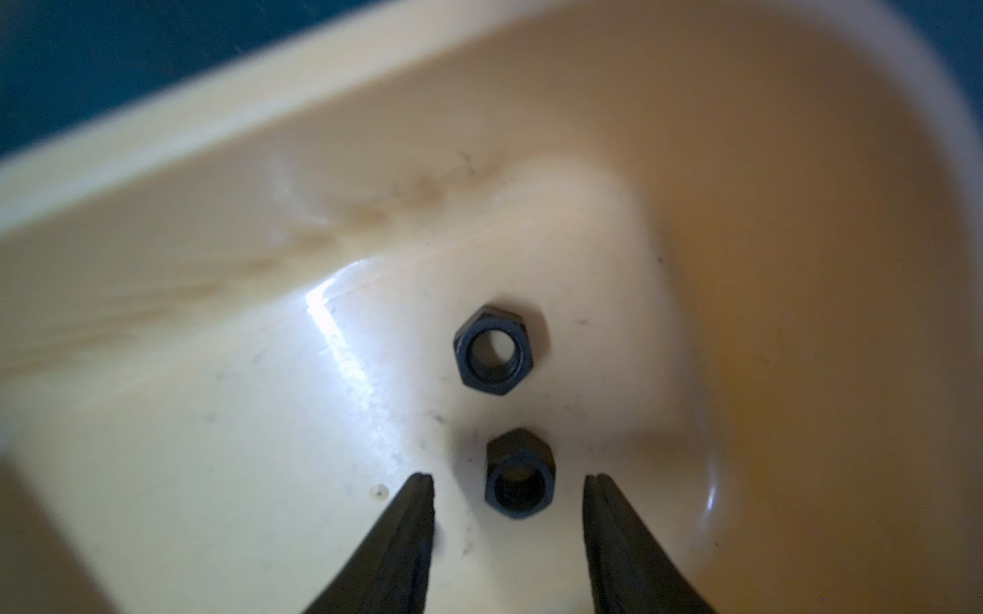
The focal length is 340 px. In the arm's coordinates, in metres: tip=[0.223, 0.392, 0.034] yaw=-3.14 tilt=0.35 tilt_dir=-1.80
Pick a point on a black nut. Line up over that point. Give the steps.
Black nut: at (518, 477)
Where the gripper would land: (495, 480)
Error right in the image ≈ 0.008 m
Error up in the image ≈ -0.002 m
Image right, in the arm's axes = (cos(yaw), sin(yaw)) = (cos(-3.14), sin(-3.14)) = (-1.000, -0.002)
Image up, in the arm's axes = (-sin(yaw), cos(yaw)) = (0.002, -1.000)
Move = error right × image right + error up × image up = 0.008 × (-1.000, -0.002) + (-0.002) × (0.002, -1.000) = (-0.008, 0.002) m
Target = tip + move = (0.223, 0.392) + (-0.008, 0.002) = (0.215, 0.394) m
Length of the move = √((-0.008)² + 0.002²) = 0.008 m
Lined up before the move (within 0.02 m)? 0.008 < 0.02, so yes
